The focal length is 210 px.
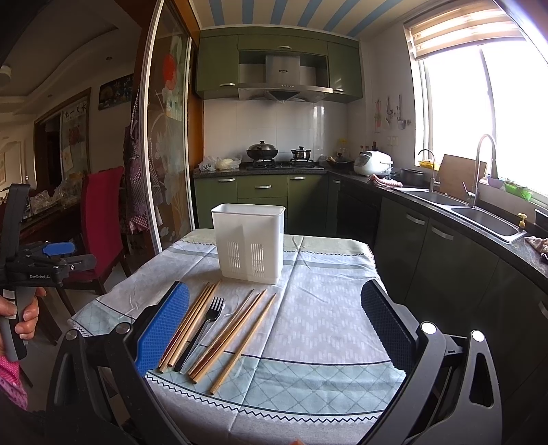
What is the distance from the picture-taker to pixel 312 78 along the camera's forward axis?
203.7 cm

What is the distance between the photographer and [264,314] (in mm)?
352

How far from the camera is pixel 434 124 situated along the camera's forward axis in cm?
118.9

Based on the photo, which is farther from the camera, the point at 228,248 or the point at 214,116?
the point at 214,116

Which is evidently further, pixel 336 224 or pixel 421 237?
pixel 336 224

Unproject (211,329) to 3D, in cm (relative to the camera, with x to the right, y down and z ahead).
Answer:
(-10.3, 17.5, 31.6)

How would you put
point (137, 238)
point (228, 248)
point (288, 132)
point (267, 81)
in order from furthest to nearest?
point (288, 132), point (137, 238), point (267, 81), point (228, 248)

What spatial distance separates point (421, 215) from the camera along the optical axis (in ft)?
2.58

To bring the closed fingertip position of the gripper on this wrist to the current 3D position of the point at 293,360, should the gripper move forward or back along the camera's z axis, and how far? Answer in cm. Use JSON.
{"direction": "forward", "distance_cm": 13.0}

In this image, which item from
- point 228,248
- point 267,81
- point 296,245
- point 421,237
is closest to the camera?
point 228,248

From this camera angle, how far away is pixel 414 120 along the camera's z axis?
50.14 inches

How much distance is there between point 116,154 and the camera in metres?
2.09

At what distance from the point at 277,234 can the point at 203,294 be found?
195 mm

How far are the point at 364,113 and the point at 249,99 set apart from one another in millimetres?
1281

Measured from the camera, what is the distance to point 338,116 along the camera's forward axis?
2244 millimetres

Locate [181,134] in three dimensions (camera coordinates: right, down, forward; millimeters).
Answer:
(-747, -757, 1516)

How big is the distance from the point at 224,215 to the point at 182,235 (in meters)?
1.32

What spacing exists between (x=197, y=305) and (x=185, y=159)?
1.57 metres

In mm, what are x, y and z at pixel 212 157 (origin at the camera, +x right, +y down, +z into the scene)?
(-597, -686, 1997)

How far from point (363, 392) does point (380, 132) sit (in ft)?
7.13

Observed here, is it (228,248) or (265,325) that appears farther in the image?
(228,248)

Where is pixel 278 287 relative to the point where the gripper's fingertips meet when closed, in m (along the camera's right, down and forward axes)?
(0.013, 0.092, 0.302)

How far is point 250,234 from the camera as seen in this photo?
0.40 metres

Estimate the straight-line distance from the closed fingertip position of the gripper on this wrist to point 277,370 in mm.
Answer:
199

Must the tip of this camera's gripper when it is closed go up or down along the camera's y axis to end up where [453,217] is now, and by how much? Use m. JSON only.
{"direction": "up", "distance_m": 0.071}

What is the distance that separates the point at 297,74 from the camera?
5.777ft

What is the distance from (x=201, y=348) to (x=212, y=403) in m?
0.10
